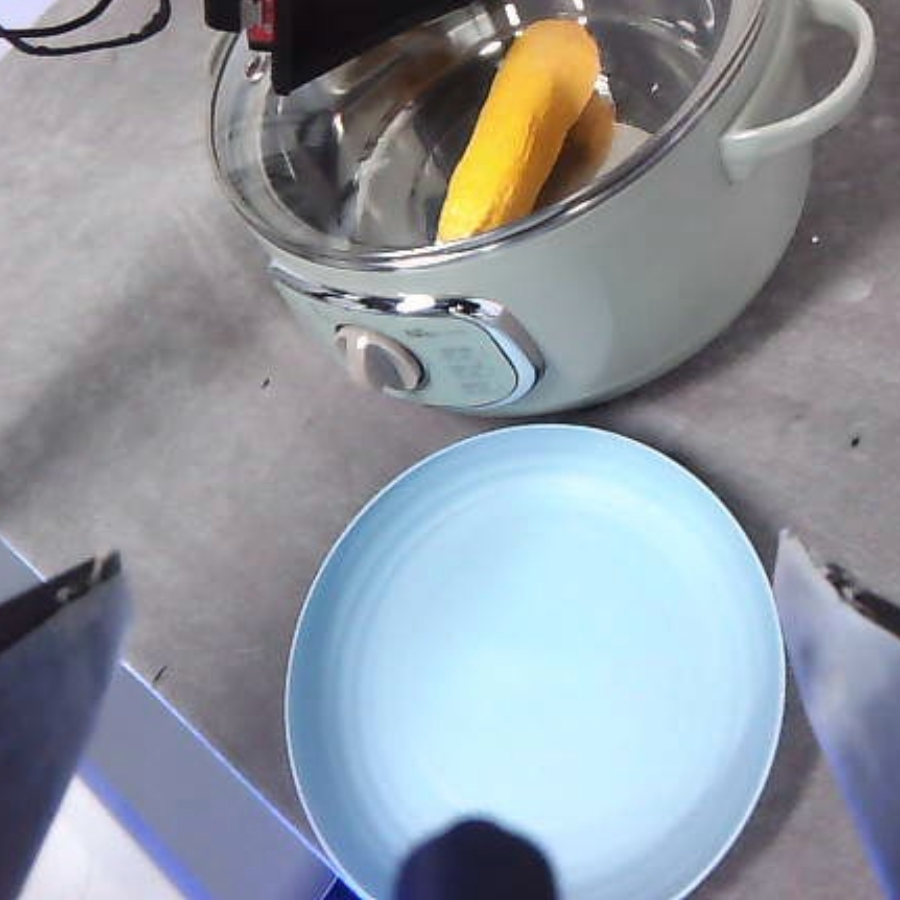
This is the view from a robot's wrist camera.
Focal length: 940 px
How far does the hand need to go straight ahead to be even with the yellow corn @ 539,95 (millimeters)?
322 millimeters
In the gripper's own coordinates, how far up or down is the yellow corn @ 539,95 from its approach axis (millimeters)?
up: 46 millimeters
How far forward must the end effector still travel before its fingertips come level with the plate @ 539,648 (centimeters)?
20.4 centimeters
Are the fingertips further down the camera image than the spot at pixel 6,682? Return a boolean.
false
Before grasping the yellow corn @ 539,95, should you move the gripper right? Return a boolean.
true
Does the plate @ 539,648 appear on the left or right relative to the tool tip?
right
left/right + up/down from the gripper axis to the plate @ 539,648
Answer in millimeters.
right: 32 millimeters, down: 162 millimeters
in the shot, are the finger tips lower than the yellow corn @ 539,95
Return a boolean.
true
